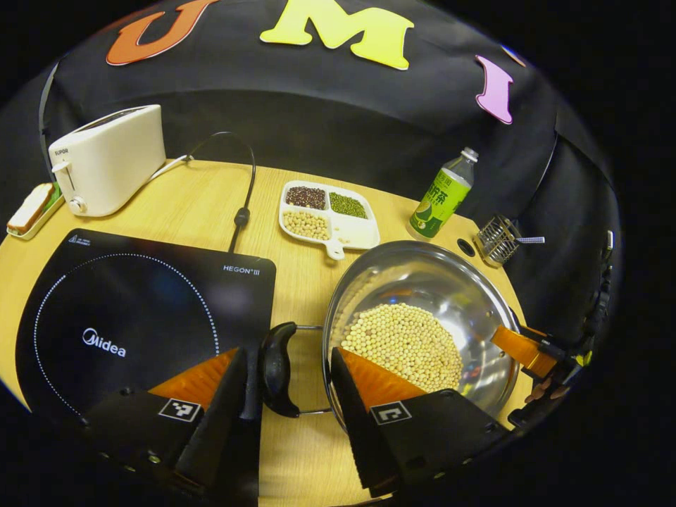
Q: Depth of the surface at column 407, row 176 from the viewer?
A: It's 570mm away.
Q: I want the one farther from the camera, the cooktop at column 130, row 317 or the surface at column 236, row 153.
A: My answer is the surface at column 236, row 153.
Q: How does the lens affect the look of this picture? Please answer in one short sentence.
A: The wide fisheye view makes straight edges look curved and leaves the corners dark.
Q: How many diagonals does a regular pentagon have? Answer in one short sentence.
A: A regular pentagon has five diagonals.
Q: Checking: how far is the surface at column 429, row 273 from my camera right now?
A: 247mm from the camera.
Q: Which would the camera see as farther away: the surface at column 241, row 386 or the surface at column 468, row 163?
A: That's the surface at column 468, row 163.
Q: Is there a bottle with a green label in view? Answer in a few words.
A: Yes, there is.
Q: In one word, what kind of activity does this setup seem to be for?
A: Cooking
